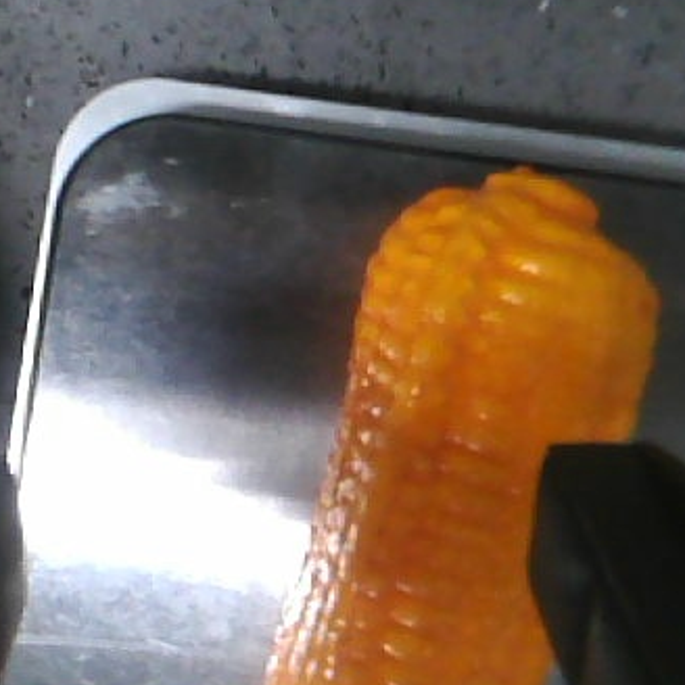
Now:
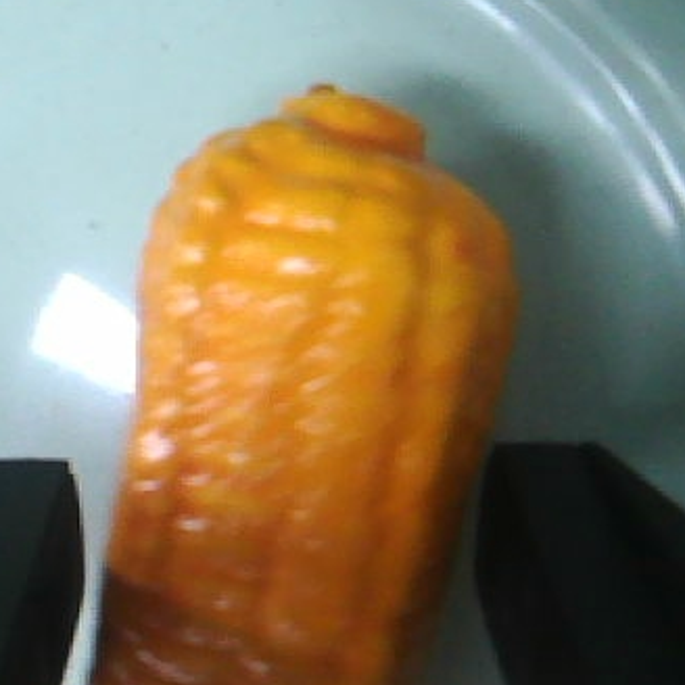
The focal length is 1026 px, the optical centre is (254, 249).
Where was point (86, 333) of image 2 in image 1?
out of view
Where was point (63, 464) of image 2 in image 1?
on the gripper
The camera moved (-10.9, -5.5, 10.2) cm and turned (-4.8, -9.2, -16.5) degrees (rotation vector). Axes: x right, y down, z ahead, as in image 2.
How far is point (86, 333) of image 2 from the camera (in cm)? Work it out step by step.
Same point in image 1: out of view, so can't triangulate
Estimated depth ≈ 15.6 cm
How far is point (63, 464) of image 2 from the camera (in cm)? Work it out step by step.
Same point in image 1: it moves with the camera, so can't triangulate
Estimated depth ≈ 10.5 cm
